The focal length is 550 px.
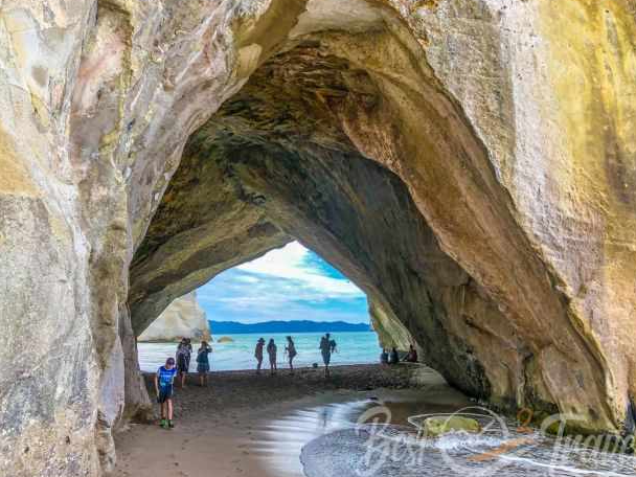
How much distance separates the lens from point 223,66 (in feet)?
23.4

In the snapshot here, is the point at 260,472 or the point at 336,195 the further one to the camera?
the point at 336,195

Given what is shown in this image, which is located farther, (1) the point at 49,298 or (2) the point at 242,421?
(2) the point at 242,421

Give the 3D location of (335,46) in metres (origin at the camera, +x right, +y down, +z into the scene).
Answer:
(0.29, -3.18, 9.06)

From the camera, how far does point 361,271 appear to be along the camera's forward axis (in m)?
16.6

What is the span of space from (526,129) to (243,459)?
6.32 meters

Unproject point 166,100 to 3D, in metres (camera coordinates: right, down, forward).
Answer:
(-1.77, -1.62, 6.42)

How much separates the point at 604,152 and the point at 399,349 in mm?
21299

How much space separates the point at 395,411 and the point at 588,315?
476 cm

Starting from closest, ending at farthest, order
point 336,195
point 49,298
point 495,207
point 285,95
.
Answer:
point 49,298 < point 495,207 < point 285,95 < point 336,195

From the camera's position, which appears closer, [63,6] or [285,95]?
[63,6]

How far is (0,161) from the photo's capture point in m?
3.53

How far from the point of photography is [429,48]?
8006 mm

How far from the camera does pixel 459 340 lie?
13.2 m

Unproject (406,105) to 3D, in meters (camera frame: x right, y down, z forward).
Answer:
(1.52, -2.29, 9.41)

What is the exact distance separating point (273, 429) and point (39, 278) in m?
6.67

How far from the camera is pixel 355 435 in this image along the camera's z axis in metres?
9.17

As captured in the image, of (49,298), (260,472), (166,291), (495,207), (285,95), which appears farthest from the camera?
(166,291)

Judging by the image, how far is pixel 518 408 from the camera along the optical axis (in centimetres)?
1117

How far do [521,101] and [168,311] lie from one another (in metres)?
45.4

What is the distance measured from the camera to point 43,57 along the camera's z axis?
4.09 metres

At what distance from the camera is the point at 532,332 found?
33.4 ft

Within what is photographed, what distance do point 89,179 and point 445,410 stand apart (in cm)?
950
